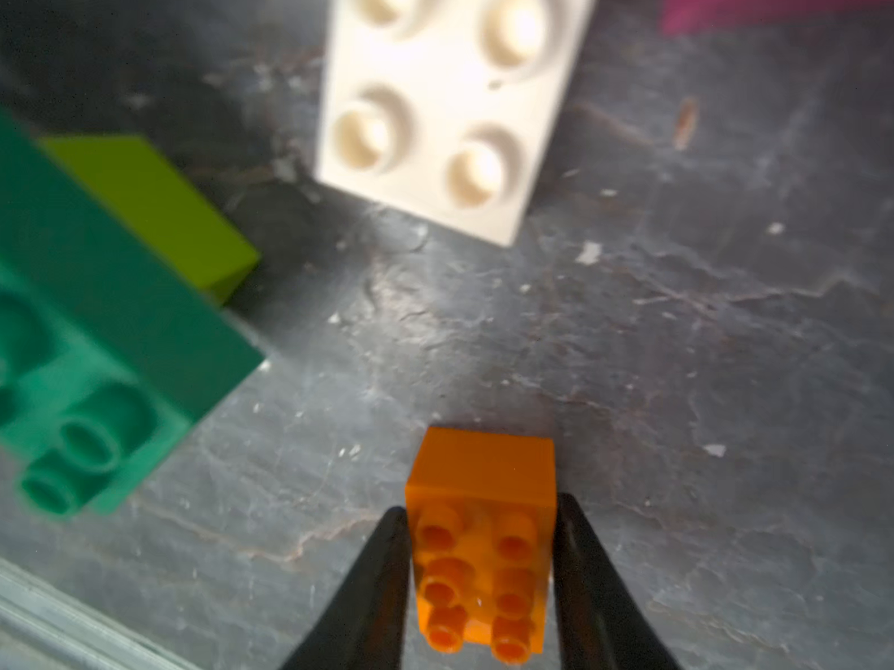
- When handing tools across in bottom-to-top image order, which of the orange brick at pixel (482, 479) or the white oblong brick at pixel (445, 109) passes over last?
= the white oblong brick
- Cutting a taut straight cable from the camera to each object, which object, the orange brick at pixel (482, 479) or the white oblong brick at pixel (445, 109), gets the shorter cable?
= the white oblong brick
